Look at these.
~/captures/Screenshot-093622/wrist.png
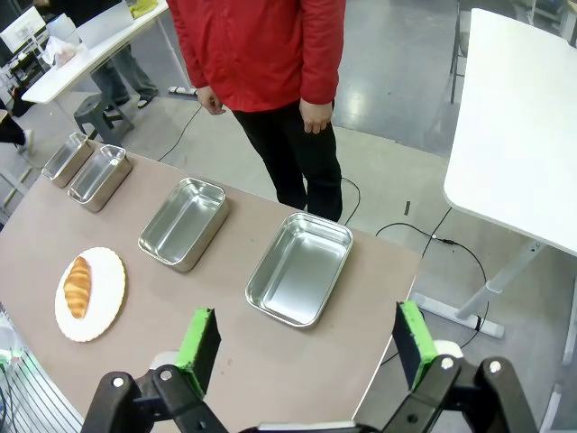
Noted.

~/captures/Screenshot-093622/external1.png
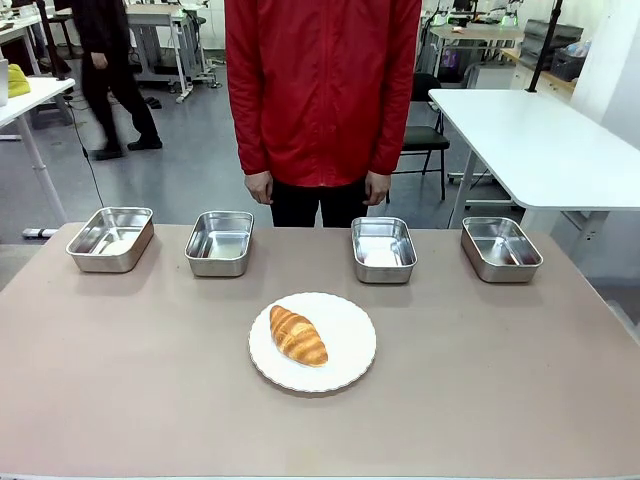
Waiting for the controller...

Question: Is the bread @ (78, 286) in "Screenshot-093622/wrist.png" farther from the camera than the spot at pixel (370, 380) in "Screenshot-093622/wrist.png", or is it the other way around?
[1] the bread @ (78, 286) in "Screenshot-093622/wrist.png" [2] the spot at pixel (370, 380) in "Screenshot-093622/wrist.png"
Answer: [1] the bread @ (78, 286) in "Screenshot-093622/wrist.png"

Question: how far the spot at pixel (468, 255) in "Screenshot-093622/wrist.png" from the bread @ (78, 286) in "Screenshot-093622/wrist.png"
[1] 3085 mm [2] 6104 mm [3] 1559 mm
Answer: [3] 1559 mm

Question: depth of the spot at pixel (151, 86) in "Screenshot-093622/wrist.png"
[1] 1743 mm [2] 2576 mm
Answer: [2] 2576 mm

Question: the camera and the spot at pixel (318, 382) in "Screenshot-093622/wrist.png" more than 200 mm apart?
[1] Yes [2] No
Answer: [1] Yes

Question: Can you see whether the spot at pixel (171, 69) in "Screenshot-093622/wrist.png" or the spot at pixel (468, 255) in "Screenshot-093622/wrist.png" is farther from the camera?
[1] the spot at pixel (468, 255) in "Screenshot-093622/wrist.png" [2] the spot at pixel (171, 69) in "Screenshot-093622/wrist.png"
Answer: [2] the spot at pixel (171, 69) in "Screenshot-093622/wrist.png"

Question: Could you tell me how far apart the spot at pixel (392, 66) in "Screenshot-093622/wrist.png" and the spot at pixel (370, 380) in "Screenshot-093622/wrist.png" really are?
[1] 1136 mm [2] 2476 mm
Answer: [2] 2476 mm

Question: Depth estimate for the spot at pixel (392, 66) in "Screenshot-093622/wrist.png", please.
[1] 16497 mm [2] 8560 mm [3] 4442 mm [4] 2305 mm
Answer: [4] 2305 mm

